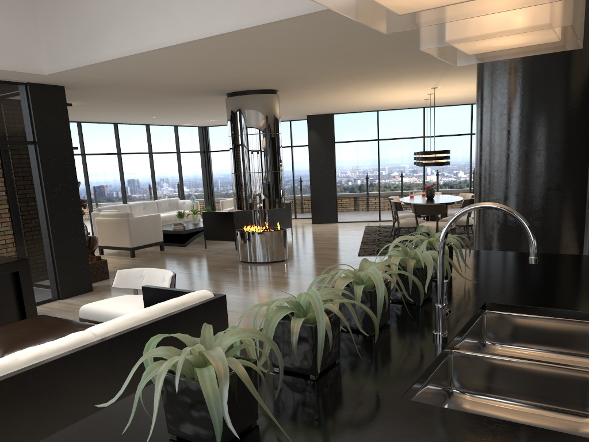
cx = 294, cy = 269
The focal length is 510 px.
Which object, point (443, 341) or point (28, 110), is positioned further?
point (28, 110)

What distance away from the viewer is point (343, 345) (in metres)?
1.57

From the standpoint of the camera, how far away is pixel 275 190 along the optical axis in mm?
8169

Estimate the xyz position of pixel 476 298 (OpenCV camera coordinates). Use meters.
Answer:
(0.71, 0.11, 1.98)

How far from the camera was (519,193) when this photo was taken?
365cm

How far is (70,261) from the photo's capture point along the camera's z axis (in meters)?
6.79

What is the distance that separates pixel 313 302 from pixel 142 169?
12.4 metres

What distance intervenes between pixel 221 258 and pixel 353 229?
3.96 meters

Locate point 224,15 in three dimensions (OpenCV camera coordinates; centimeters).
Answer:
(-60, -217, 433)

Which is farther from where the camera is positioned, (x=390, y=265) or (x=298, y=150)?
(x=298, y=150)

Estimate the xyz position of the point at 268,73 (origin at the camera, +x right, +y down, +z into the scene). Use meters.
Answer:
(-0.33, -2.49, 6.45)

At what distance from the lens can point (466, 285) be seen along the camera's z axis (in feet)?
7.18

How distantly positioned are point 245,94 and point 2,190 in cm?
372

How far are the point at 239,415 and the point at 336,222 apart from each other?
12233 millimetres

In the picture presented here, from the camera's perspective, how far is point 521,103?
11.6ft

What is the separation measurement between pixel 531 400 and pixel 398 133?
11793 mm

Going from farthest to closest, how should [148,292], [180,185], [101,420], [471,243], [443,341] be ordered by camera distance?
[180,185], [471,243], [148,292], [443,341], [101,420]

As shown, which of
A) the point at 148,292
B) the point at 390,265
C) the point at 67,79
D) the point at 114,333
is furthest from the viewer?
the point at 67,79

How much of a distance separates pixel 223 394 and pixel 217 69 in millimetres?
5707

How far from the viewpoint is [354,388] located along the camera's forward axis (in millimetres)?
1266

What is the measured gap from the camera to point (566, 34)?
223cm

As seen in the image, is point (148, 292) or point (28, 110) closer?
point (148, 292)

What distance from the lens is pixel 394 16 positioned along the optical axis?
68.0 inches
